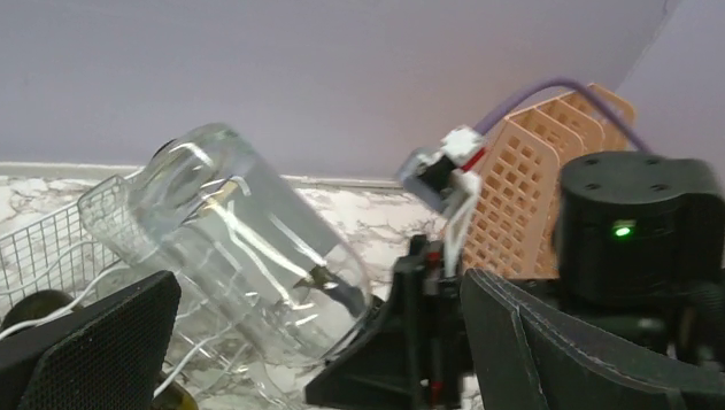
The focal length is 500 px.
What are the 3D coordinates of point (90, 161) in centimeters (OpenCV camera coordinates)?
(-41.0, -6.5, 73.0)

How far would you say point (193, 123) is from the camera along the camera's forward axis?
0.743 meters

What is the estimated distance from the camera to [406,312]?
0.275 metres

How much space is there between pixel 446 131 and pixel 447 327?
2.201ft

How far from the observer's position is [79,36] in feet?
2.012

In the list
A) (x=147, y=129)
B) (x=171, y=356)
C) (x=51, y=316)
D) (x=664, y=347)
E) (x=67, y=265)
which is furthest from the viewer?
(x=147, y=129)

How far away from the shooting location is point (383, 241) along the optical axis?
0.802 m

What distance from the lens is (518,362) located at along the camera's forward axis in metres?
0.106

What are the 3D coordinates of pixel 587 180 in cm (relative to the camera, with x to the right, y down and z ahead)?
(10.8, -1.1, 24.4)

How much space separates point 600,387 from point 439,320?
202 millimetres

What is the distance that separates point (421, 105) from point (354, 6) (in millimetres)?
215

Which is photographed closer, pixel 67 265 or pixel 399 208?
pixel 67 265

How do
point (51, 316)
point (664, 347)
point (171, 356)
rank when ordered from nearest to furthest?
point (664, 347)
point (51, 316)
point (171, 356)

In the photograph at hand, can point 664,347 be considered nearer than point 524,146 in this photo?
Yes

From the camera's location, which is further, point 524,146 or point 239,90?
point 239,90

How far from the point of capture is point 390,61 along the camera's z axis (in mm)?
775

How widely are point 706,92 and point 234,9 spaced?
2.464 ft

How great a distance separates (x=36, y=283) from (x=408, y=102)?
0.594 meters

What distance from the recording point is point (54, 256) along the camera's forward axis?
587mm

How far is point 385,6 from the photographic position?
0.711 m

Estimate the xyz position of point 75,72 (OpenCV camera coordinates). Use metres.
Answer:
(-0.379, -0.174, 0.641)

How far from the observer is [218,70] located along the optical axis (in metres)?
0.700
